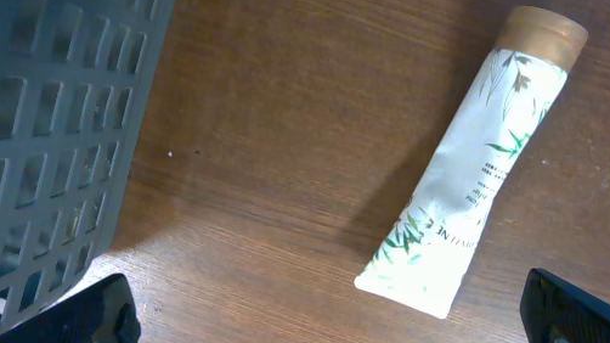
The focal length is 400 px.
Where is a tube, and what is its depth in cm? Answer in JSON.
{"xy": [414, 273], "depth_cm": 26.4}
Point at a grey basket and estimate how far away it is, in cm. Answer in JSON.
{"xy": [57, 0], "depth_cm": 17.3}
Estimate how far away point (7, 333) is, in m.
0.065
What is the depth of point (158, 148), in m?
0.308
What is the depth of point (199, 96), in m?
0.302
